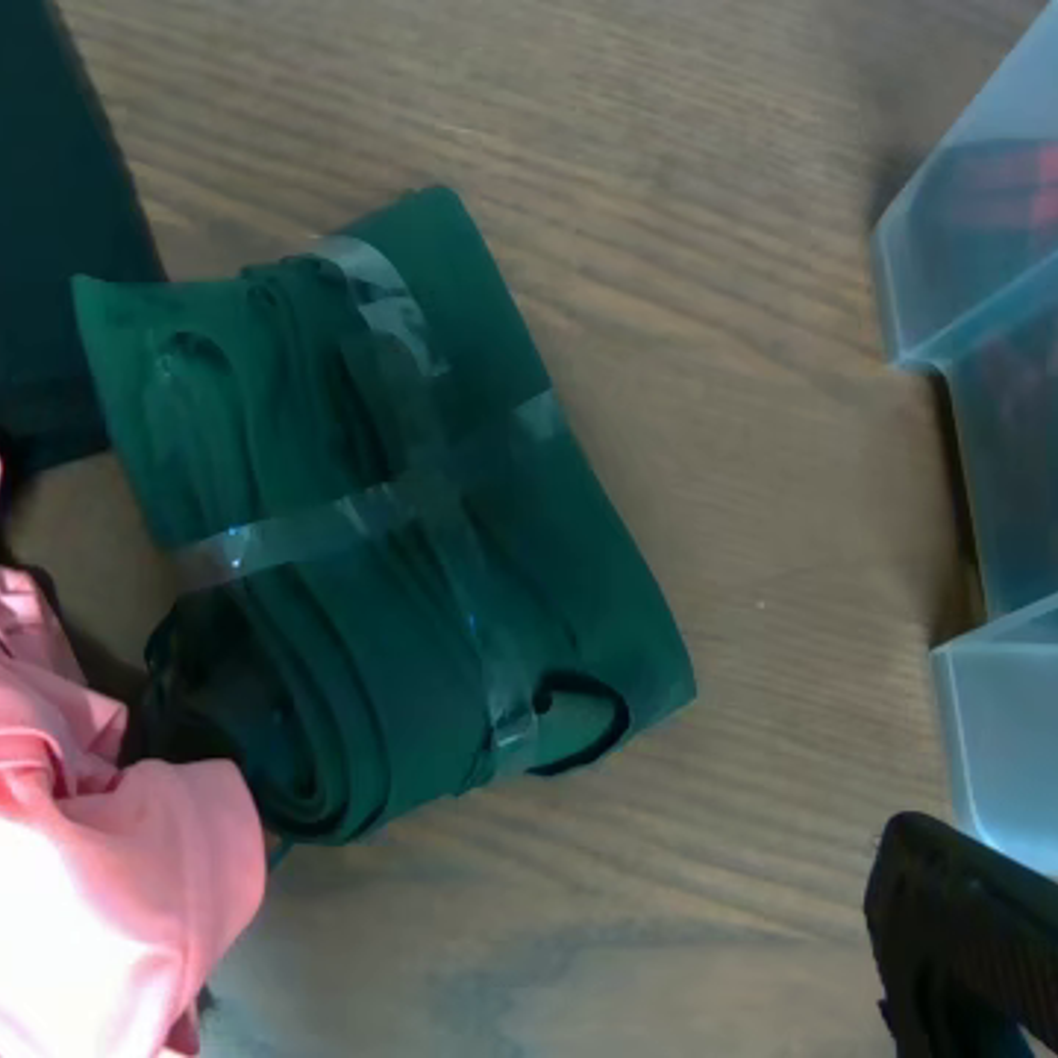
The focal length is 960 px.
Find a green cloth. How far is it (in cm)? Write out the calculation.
Pixel: (339, 662)
Opposite edges: (299, 259), (437, 794)
Size in the image = √((437 - 299)² + (794 - 259)²) = 553 px
Physical size ≈ 14.6 cm
Depth = focal length × physical size / size in the image = 960 × 14.6 / 553 = 25.3 cm
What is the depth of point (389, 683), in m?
0.233
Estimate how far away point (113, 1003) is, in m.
0.203
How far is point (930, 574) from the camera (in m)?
0.321
